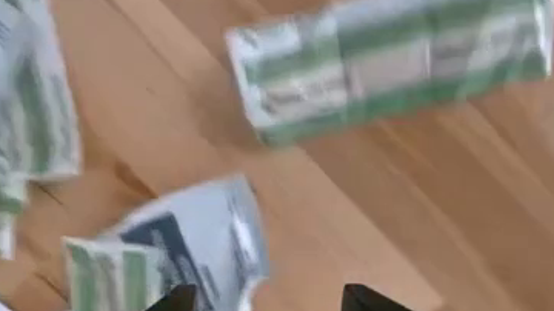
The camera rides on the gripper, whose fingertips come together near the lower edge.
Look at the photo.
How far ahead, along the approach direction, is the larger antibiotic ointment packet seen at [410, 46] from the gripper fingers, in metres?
0.054m.

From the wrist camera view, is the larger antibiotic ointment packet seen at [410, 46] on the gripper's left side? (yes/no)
No.

